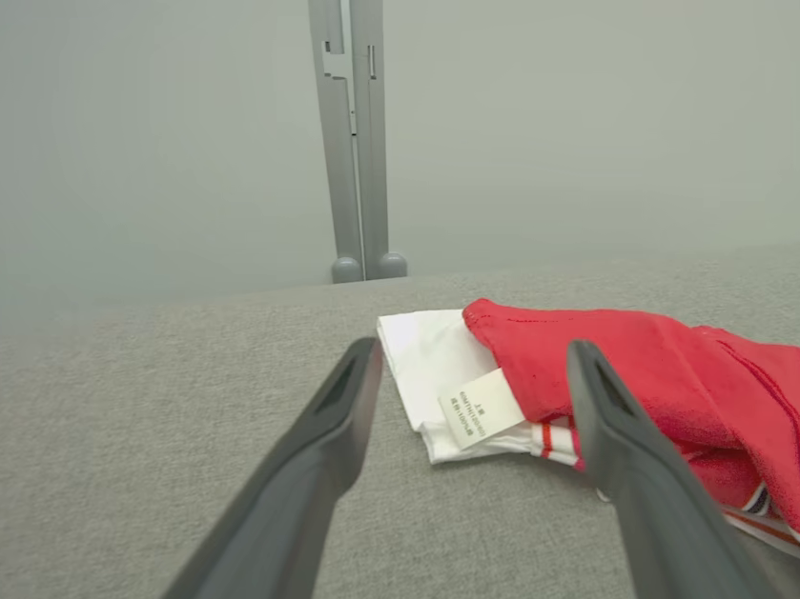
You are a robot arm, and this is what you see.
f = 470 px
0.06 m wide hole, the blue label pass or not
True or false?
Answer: No blue label visible
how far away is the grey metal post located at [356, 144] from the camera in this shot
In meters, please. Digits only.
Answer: 0.573
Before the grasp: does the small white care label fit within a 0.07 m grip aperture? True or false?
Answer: True
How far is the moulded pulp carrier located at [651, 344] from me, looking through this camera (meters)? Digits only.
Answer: No moulded pulp carrier in view
